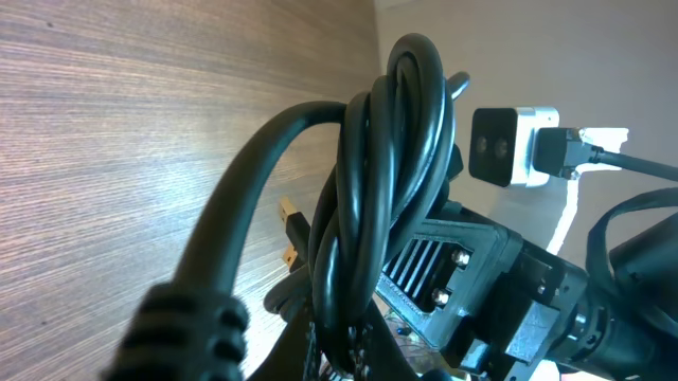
Estimate the true distance between point (79, 98) and point (37, 307). (in cm) Return JSON.
Answer:
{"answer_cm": 16.5}
What's the camera's distance to point (63, 229), in cm? Return JSON.
Answer:
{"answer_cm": 26.8}
Taking depth into account, what's the distance between point (166, 214) and point (374, 267), in cm? Return JSON.
Answer:
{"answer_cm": 32.9}
Check whether the distance from the camera to point (76, 70) exceeds 18 centimeters. Return JSON.
Answer:
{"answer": true}
